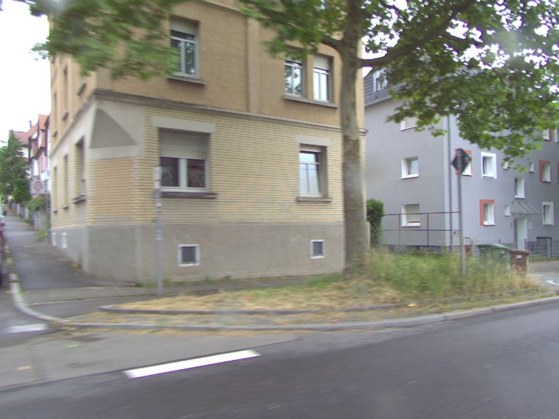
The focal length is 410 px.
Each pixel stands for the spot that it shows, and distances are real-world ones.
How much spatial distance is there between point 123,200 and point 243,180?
381cm

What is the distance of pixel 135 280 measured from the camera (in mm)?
10686

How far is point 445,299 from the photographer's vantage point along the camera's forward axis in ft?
26.1

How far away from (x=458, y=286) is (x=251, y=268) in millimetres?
6228

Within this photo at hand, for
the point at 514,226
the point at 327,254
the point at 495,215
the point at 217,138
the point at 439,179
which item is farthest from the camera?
the point at 514,226

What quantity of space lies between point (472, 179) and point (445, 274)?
1907cm

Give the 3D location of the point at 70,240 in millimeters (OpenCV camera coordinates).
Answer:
(-7067, 975, 13219)

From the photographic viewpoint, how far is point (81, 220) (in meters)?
12.1

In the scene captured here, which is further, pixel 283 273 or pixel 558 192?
pixel 558 192

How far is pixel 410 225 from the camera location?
2304 cm

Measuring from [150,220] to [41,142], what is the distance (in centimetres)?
4576

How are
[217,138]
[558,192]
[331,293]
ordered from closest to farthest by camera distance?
1. [331,293]
2. [217,138]
3. [558,192]

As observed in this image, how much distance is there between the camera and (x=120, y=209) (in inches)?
436

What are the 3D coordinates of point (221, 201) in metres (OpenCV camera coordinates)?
(-1.79, -0.26, 12.59)

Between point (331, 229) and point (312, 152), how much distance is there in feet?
13.4

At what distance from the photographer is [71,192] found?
43.9 feet

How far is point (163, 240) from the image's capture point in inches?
446

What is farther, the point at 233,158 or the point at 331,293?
the point at 233,158

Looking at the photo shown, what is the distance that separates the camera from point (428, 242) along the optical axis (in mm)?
24761

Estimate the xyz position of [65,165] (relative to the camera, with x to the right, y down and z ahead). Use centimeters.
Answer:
(-830, -163, 1522)

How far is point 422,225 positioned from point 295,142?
13524mm

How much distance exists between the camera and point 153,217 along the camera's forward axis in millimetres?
11270

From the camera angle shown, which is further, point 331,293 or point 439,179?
point 439,179
